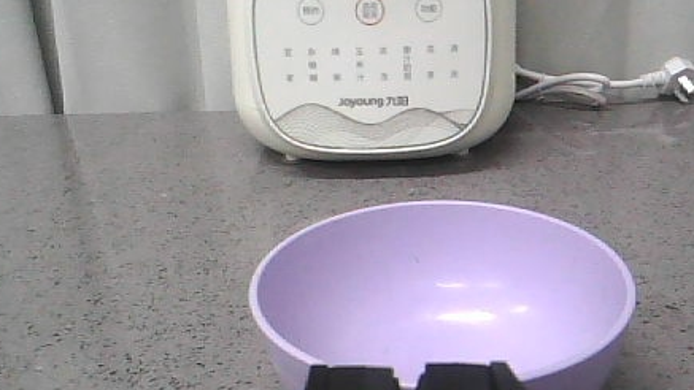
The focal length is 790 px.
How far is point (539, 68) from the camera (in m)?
0.696
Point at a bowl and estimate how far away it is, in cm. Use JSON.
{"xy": [402, 286], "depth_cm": 33.1}
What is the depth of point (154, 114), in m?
0.689
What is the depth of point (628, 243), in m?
0.432
